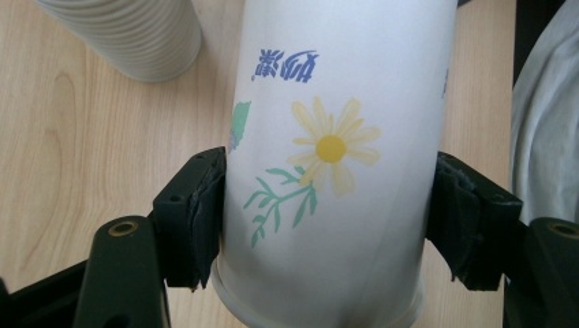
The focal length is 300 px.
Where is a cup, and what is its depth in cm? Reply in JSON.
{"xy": [332, 157], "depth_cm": 6.2}
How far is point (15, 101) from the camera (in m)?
0.210
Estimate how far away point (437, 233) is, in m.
0.079
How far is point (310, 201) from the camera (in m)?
0.063
